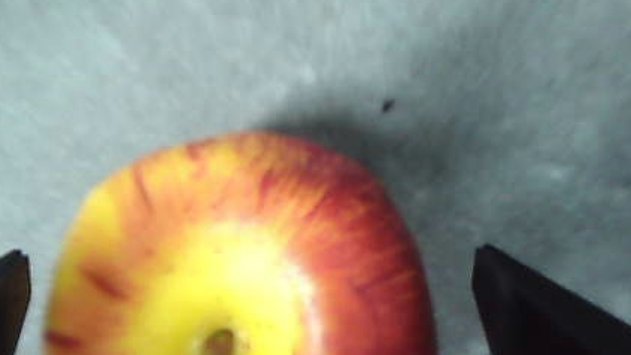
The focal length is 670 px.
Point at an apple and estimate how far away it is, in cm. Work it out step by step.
Pixel: (242, 312)
Edge pixels: (49, 299), (428, 299)
Span in the image = 428 - 49 = 379 px
True span ≈ 6.1 cm
Depth = focal length × true span / span in the image = 670 × 6.1 / 379 = 10.8 cm
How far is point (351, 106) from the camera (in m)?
0.166
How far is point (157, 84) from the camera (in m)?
0.172
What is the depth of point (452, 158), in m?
0.162
